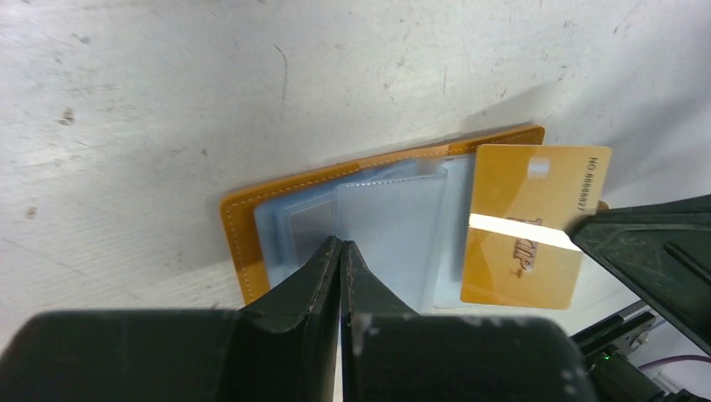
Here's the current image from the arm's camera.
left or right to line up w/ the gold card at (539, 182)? right
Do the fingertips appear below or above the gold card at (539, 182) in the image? below
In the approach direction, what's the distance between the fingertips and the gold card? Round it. around 0.03 meters
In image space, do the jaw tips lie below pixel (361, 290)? no
